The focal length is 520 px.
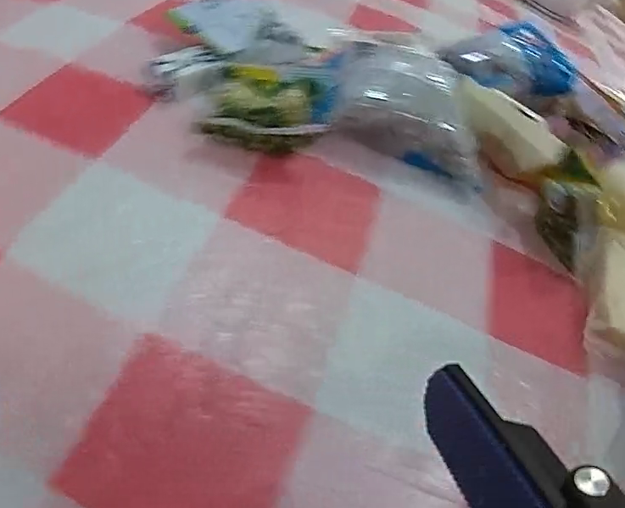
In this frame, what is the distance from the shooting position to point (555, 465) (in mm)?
81

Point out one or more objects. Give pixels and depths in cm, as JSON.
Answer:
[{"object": "red-and-white checked tablecloth", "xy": [44, 144], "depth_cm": 18.8}]

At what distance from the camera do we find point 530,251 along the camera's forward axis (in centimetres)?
23.8

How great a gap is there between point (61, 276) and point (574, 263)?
0.23 metres

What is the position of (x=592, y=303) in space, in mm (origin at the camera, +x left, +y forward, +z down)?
(-132, 220, 24)

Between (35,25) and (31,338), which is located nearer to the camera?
(31,338)

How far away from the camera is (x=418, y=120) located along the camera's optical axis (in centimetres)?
23.4

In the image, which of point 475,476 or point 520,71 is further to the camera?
point 520,71

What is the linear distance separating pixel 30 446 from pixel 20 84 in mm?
173

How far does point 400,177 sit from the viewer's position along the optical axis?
0.24 m

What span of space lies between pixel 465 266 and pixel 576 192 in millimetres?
69

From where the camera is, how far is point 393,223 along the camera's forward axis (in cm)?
21.9

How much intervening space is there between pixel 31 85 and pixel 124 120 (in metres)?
0.05

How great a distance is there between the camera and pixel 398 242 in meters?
0.21

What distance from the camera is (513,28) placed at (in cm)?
32.3

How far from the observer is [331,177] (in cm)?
22.6

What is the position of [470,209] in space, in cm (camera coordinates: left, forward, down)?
(-7.6, 24.3, -2.0)

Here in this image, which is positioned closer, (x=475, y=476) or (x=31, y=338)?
(x=475, y=476)
